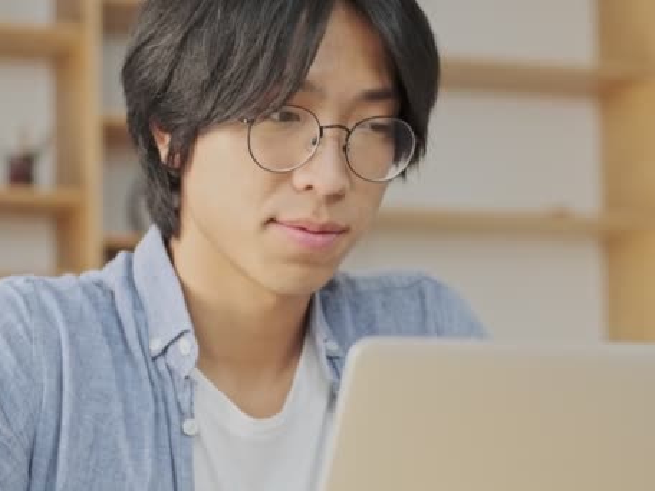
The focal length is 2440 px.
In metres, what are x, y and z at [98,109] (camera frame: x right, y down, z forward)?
(-0.59, -0.35, 6.32)

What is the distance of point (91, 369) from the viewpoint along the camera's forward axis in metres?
2.35

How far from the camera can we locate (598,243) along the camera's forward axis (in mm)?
7650

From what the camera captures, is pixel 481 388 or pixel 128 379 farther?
pixel 128 379

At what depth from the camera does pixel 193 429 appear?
2.39 metres

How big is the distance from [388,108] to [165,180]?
30 cm

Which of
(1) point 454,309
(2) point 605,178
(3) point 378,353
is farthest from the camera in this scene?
(2) point 605,178

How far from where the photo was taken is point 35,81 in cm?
674

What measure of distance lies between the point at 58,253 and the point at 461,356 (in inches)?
205

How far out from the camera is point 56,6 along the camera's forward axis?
6.79 meters

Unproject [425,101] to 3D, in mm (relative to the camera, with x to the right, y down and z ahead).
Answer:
(103, -151, 2542)

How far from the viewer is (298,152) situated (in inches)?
93.6

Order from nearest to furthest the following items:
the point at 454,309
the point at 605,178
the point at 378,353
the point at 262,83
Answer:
1. the point at 378,353
2. the point at 262,83
3. the point at 454,309
4. the point at 605,178

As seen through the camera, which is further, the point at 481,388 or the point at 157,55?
the point at 157,55

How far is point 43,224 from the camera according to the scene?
672cm

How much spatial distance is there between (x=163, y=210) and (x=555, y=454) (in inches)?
42.2

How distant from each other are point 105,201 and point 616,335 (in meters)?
1.77

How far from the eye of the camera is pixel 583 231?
7.60 metres

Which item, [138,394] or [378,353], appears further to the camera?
[138,394]

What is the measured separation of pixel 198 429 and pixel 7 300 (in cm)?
23

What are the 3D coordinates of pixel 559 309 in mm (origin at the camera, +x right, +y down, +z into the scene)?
(721, 199, 7571)

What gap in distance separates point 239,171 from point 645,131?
5106mm

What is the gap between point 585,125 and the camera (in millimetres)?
7650
